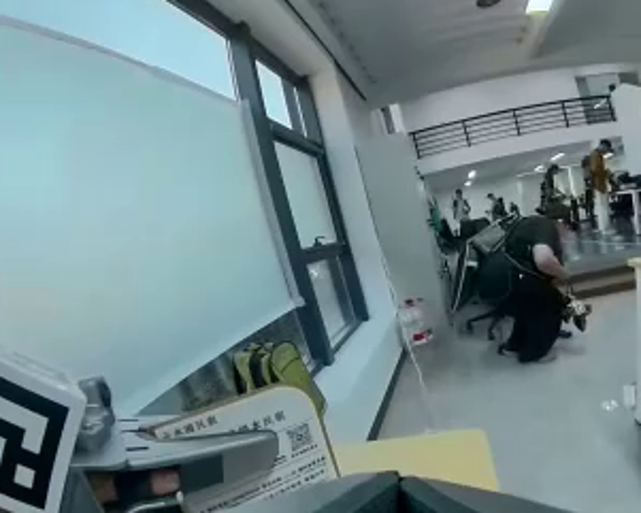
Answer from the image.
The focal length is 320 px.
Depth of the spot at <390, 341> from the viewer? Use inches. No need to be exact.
The range from the camera to the spot at <390, 341> is 89 in.
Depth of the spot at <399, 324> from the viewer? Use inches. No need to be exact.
The range from the camera to the spot at <399, 324> is 100 in.
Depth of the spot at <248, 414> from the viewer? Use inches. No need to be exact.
The range from the camera to the spot at <248, 414> is 8 in.
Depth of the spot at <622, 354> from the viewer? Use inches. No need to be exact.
The range from the camera to the spot at <622, 354> is 53 in.
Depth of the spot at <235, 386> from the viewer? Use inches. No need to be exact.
The range from the camera to the spot at <235, 386> is 49 in.
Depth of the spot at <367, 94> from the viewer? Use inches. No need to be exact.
The range from the camera to the spot at <367, 94> is 142 in.
